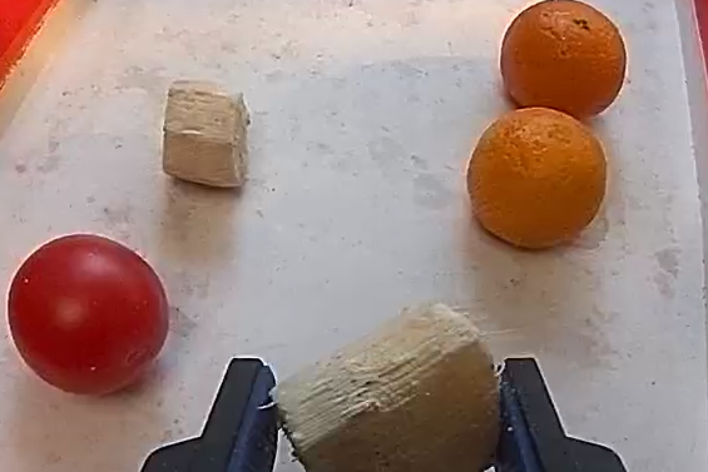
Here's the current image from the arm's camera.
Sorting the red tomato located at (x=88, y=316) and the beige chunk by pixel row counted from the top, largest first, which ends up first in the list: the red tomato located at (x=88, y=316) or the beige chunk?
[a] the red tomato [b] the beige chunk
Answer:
a
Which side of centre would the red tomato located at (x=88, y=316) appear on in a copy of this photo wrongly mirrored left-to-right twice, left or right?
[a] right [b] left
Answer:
b
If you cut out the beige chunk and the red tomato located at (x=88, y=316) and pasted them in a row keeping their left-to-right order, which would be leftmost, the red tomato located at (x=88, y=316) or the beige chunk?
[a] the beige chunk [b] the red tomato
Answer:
b
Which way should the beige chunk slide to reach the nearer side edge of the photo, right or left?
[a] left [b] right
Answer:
a
